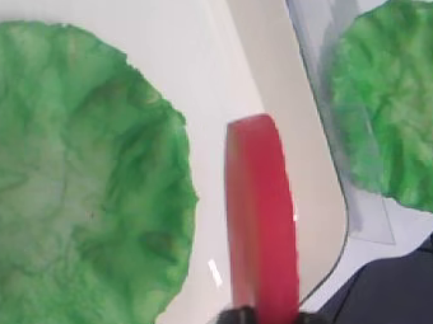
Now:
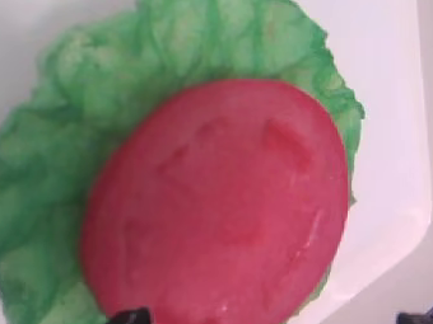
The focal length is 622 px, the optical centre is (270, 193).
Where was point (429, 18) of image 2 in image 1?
[249, 38]
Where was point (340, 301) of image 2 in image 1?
[221, 305]
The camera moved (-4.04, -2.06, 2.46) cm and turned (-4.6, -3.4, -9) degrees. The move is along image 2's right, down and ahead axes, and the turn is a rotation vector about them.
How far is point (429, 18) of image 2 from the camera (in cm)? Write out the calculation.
Same point in image 1: (249, 38)
Lens distortion: small
With the camera's turn undone = (249, 38) rotated by (4.6, 3.4, 9) degrees = (315, -15)
Parallax in x = 315 - 429 = -114 px
Pixels from centre = 315 - 270 = 45 px
Depth = (focal length * move right - pixels from centre * move ahead) / parallax = (622 * (-4.04) - 45 * 2.46) / (-114) = (-2512.88 - 110.7) / (-114) = -2623.58 / (-114) = 23.0 cm
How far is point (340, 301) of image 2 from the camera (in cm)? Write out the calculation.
Same point in image 1: (221, 305)
Lens distortion: small
With the camera's turn undone = (221, 305) rotated by (4.6, 3.4, 9) degrees = (245, 248)
Parallax in x = 245 - 340 = -95 px
Pixels from centre = 245 - 270 = -25 px
Depth = (focal length * move right - pixels from centre * move ahead) / parallax = (622 * (-4.04) - (-25) * 2.46) / (-95) = (-2512.88 - (-61.5)) / (-95) = -2451.38 / (-95) = 25.8 cm
